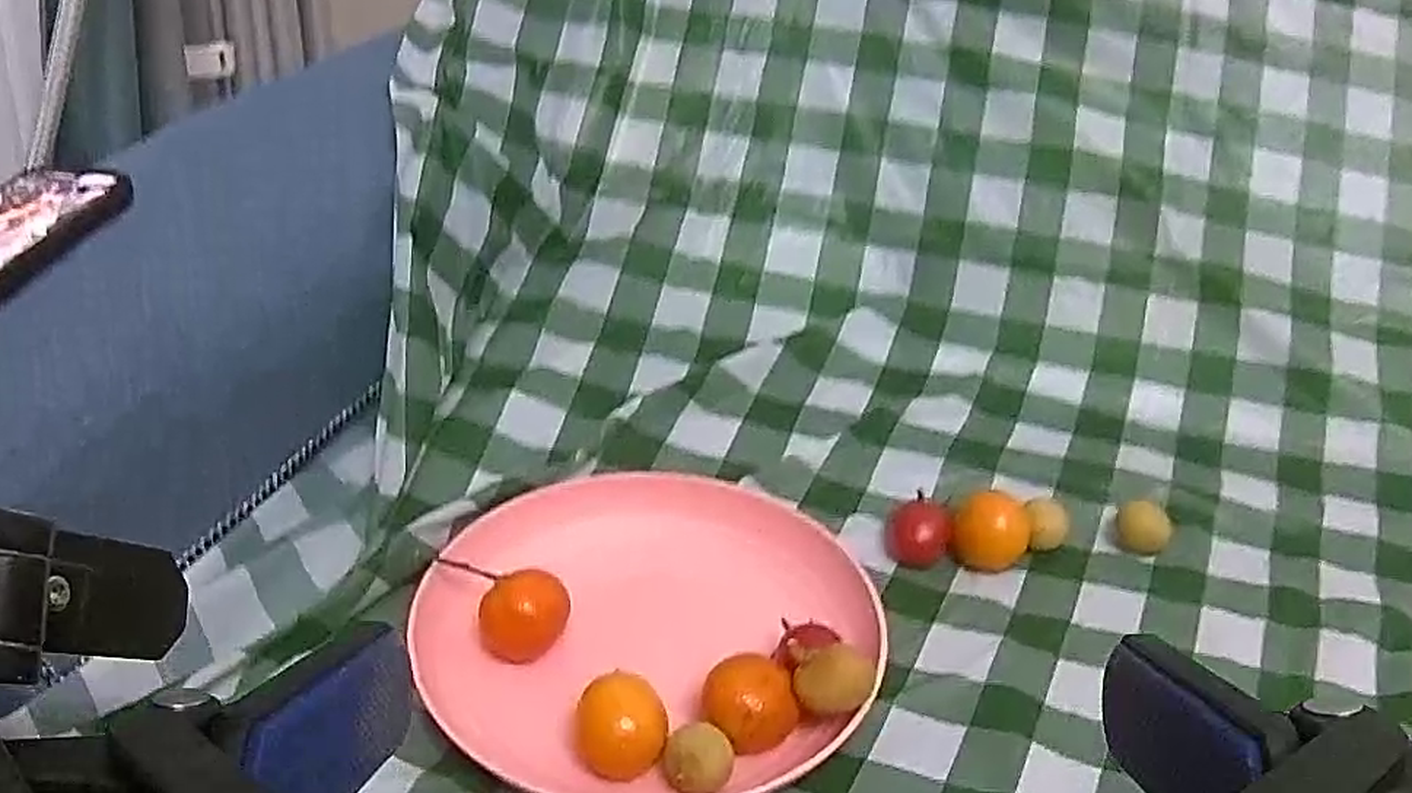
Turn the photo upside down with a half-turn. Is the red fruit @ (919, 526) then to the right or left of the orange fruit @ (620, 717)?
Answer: Left.
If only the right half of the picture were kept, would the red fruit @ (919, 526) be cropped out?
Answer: No.
